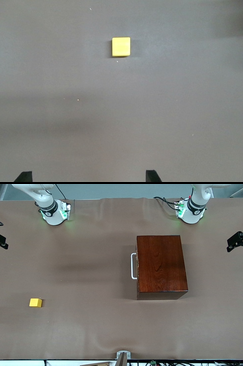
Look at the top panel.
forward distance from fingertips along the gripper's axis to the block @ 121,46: 399 millimetres
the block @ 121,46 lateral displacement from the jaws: right by 69 millimetres
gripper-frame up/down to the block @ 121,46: up by 176 millimetres
